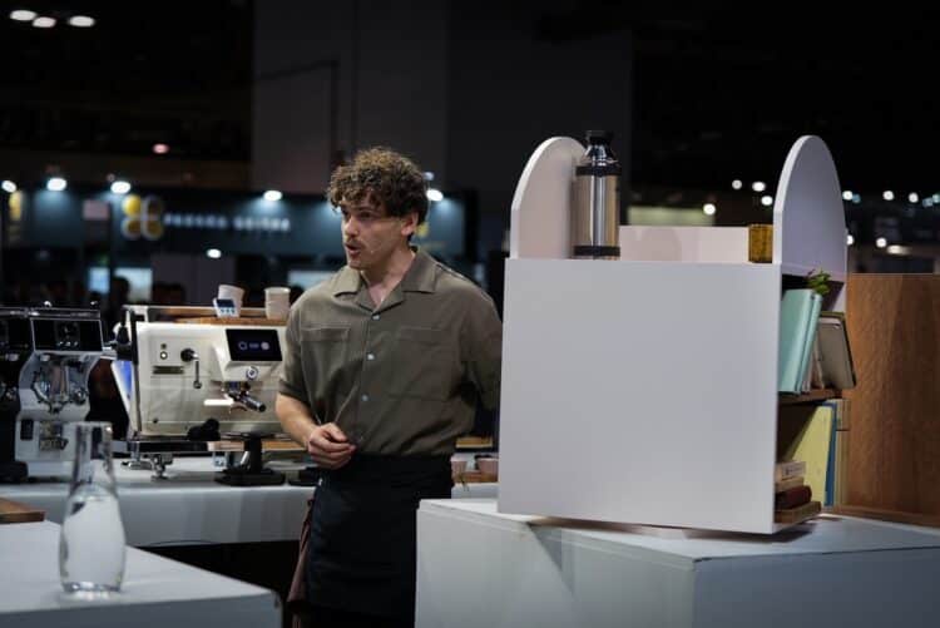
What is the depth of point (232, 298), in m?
5.362
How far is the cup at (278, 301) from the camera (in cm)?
540.0
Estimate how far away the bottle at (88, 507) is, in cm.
299.0
